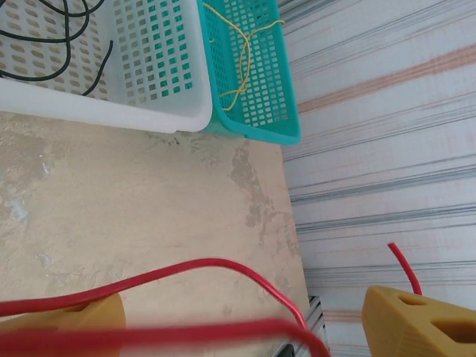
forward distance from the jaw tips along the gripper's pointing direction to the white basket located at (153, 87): 272 mm.
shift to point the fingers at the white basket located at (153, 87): 92 mm to the left, 24 mm up.
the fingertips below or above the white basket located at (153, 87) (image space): Below.
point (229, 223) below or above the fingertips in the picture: Above.
